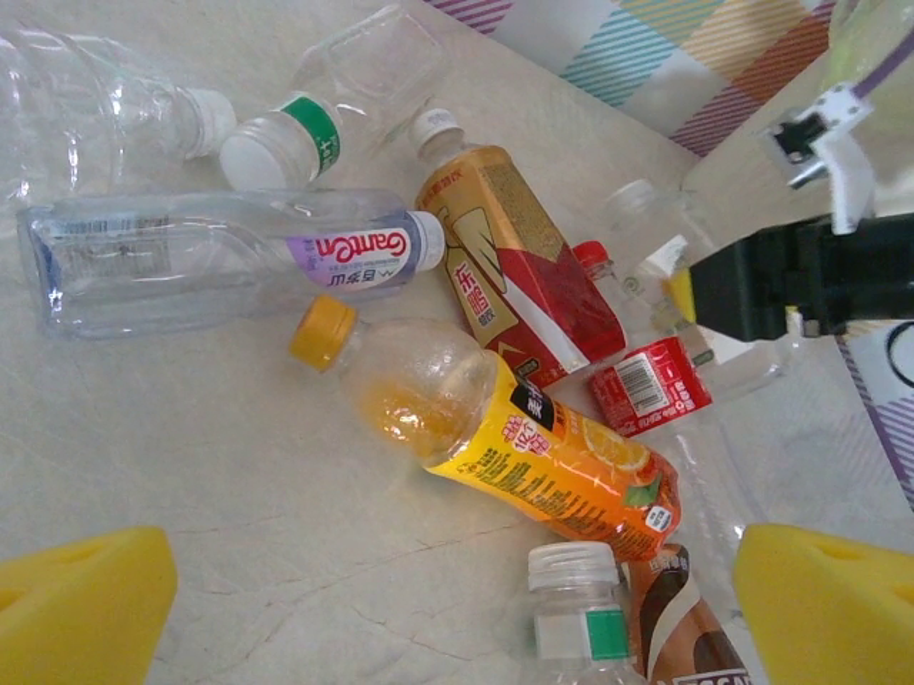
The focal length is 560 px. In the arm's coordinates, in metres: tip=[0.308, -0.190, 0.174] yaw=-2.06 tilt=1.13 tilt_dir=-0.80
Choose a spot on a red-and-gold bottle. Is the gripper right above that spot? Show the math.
Red-and-gold bottle: pixel (514, 273)
Where the gripper would land: (214, 639)
Error right in the image ≈ 0.099 m
Error up in the image ≈ 0.170 m
Image right, in the arm's axes = (cos(yaw), sin(yaw)) = (cos(-2.06), sin(-2.06)) = (-0.470, -0.883)
Image up, in the arm's axes = (-sin(yaw), cos(yaw)) = (0.883, -0.470)
Move = error right × image right + error up × image up = 0.099 × (-0.470, -0.883) + 0.170 × (0.883, -0.470) = (0.104, -0.167) m
Goal = tip + move = (0.308, -0.190) + (0.104, -0.167) = (0.412, -0.357) m
Length of the move = √(0.104² + (-0.167)²) = 0.197 m
Lined up (within 0.02 m)? 0.197 ≥ 0.02, so no
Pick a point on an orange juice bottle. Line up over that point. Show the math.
Orange juice bottle: pixel (514, 435)
Where the gripper would land: (214, 639)
Error right in the image ≈ 0.094 m
Error up in the image ≈ 0.079 m
Image right, in the arm's axes = (cos(yaw), sin(yaw)) = (cos(-2.06), sin(-2.06)) = (-0.470, -0.883)
Image up, in the arm's axes = (-sin(yaw), cos(yaw)) = (0.883, -0.470)
Move = error right × image right + error up × image up = 0.094 × (-0.470, -0.883) + 0.079 × (0.883, -0.470) = (0.026, -0.120) m
Goal = tip + move = (0.308, -0.190) + (0.026, -0.120) = (0.334, -0.310) m
Length of the move = √(0.026² + (-0.120)²) = 0.123 m
Lined up already (within 0.02 m)? 0.123 ≥ 0.02, so no
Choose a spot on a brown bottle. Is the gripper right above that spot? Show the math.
Brown bottle: pixel (686, 628)
Where the gripper would land: (214, 639)
Error right in the image ≈ 0.201 m
Error up in the image ≈ 0.011 m
Image right, in the arm's axes = (cos(yaw), sin(yaw)) = (cos(-2.06), sin(-2.06)) = (-0.470, -0.883)
Image up, in the arm's axes = (-sin(yaw), cos(yaw)) = (0.883, -0.470)
Move = error right × image right + error up × image up = 0.201 × (-0.470, -0.883) + 0.011 × (0.883, -0.470) = (-0.085, -0.183) m
Goal = tip + move = (0.308, -0.190) + (-0.085, -0.183) = (0.223, -0.373) m
Length of the move = √((-0.085)² + (-0.183)²) = 0.202 m
Lined up (within 0.02 m)? 0.202 ≥ 0.02, so no
